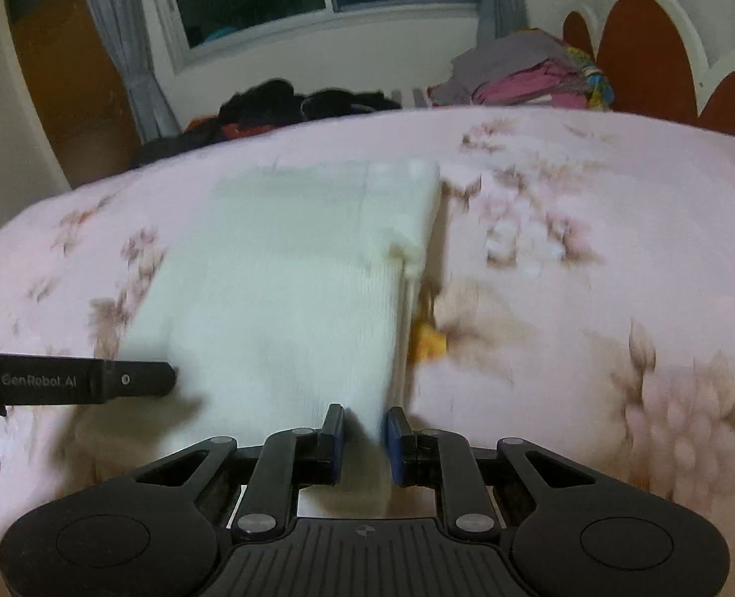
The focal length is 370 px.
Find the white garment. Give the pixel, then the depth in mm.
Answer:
(286, 301), 182 mm

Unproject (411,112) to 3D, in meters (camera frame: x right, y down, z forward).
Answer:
(0.060, -0.258, 0.463)

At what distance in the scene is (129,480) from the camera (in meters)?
0.058

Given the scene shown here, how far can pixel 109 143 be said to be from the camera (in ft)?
5.889

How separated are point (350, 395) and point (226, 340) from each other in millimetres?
72

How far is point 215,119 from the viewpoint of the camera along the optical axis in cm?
133.0

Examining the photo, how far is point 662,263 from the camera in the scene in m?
0.210

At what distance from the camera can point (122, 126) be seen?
1.734 m

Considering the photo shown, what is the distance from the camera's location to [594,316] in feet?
0.630

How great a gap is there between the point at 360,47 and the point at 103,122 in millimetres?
1620

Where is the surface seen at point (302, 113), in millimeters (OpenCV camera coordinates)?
(-221, -644, 1159)

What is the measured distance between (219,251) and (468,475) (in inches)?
7.72

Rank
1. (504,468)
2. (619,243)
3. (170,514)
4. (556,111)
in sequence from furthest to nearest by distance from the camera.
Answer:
(556,111)
(619,243)
(504,468)
(170,514)

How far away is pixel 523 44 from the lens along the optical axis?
1.122 meters

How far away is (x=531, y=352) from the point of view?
18.4 cm

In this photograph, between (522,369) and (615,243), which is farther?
(615,243)

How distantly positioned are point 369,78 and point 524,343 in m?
1.848

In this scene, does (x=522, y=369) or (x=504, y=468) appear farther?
(x=522, y=369)
